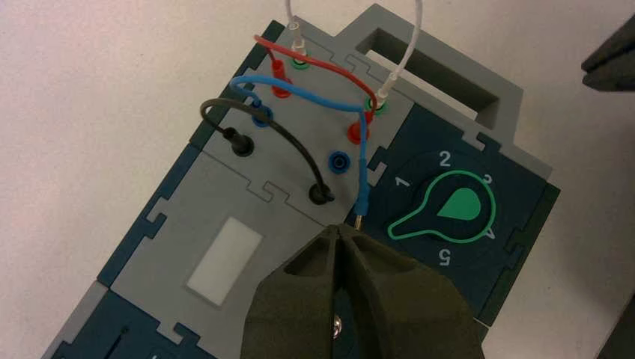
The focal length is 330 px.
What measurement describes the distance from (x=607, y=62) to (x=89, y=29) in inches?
14.86

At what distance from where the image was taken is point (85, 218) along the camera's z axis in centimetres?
28.0

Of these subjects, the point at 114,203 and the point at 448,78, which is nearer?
the point at 448,78

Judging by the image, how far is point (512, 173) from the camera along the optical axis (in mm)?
206

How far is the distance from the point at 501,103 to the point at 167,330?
252mm

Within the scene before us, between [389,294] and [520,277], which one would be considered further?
[520,277]

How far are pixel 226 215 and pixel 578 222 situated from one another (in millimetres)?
309

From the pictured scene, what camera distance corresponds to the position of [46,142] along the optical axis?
286 mm

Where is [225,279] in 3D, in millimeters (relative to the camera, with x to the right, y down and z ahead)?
(-55, 60, 195)

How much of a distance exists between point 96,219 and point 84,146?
6.7 centimetres

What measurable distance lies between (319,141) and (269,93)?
0.148ft

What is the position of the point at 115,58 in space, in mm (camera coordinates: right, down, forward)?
(-185, -113, 297)

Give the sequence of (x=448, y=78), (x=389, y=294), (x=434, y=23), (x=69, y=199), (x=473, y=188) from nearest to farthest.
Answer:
(x=389, y=294), (x=473, y=188), (x=448, y=78), (x=69, y=199), (x=434, y=23)

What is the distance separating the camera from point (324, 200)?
195mm

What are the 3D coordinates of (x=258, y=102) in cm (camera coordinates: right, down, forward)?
(-3.1, -4.3, 17.7)

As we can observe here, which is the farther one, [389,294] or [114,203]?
[114,203]

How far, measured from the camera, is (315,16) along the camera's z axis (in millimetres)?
307

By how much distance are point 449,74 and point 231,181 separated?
6.32 inches

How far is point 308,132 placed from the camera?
0.206 m

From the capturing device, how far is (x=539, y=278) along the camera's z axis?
0.286 m

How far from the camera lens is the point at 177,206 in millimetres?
199

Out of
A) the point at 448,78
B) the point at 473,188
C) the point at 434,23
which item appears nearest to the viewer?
the point at 473,188

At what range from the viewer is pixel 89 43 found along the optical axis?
11.72 inches
